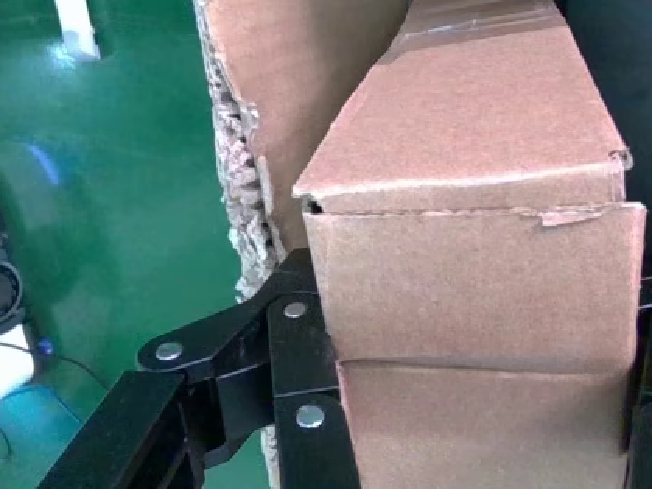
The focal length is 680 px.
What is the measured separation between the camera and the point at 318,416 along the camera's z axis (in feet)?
0.34

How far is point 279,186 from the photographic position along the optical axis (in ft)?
0.84

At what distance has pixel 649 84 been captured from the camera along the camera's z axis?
365 mm

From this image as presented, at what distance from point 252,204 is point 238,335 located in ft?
0.41

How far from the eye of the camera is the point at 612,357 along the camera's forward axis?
11.5cm

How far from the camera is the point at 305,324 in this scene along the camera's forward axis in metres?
0.13

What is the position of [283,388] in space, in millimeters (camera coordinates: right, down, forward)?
(-6, 23, 109)

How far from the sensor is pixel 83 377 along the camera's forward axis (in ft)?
6.46

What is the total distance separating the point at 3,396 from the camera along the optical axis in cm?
191.5

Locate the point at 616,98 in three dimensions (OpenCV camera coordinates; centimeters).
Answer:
(17.2, -8.6, 37.8)

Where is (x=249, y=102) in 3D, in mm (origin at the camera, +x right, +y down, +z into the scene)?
(-25, -49, 235)

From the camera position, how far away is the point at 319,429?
0.10 metres

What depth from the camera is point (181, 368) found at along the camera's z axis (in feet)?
0.39
